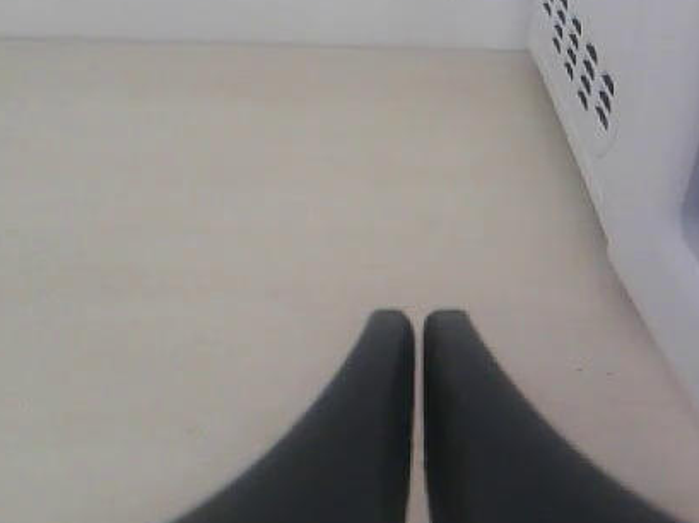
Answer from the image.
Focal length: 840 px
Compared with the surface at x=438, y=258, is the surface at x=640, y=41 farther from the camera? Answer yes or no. no
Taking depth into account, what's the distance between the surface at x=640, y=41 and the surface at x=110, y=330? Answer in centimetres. 28.3cm or so.
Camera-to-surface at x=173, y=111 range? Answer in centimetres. The camera is 58.5cm from the surface at x=173, y=111.
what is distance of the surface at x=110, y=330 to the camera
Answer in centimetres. The surface at x=110, y=330 sits about 41.1cm away.
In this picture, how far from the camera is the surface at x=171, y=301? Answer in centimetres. That's 42.6cm.
